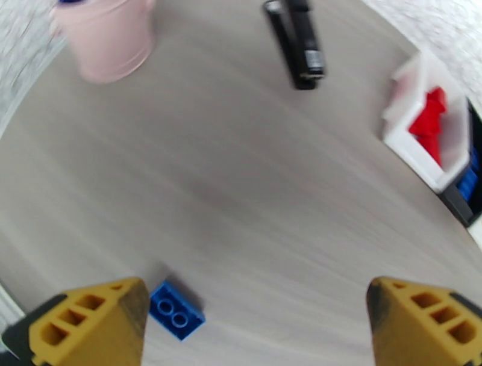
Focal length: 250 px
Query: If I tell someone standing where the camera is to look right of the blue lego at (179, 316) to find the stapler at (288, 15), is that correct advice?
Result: Yes.
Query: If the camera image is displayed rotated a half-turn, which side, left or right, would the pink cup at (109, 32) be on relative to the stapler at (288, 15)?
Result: Right.
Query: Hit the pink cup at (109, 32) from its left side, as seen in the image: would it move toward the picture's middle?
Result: Yes.
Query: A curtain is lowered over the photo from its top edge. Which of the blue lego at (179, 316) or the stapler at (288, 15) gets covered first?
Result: The stapler.
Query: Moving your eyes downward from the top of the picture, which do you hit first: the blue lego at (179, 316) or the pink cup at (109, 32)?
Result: The pink cup.
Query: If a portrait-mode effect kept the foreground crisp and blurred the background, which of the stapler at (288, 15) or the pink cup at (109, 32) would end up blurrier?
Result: The stapler.
